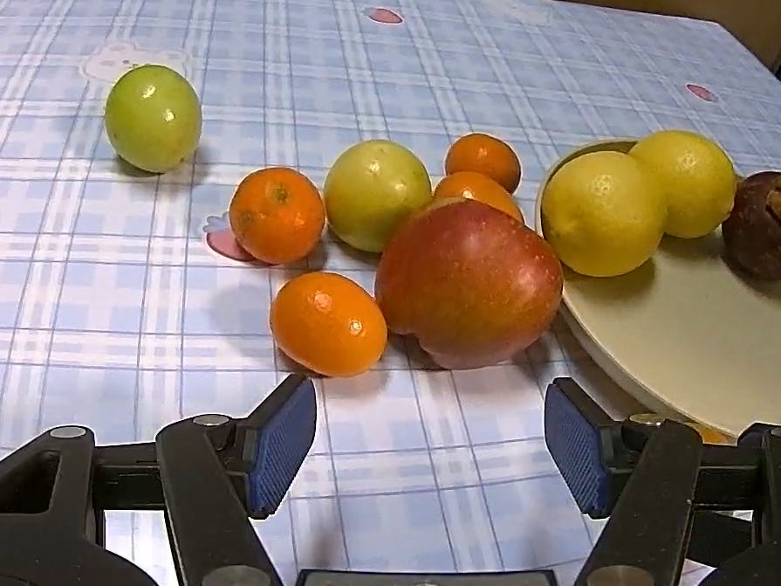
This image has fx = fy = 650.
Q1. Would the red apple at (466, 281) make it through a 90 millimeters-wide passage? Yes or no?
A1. yes

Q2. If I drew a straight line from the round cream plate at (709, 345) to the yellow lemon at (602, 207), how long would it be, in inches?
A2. about 3.3 inches

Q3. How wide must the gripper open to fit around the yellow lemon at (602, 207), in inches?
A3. about 2.2 inches

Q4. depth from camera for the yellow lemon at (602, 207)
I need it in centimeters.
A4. about 27.3 centimeters

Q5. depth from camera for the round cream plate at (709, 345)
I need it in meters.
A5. about 0.278 meters

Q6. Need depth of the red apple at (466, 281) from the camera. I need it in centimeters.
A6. about 22.0 centimeters

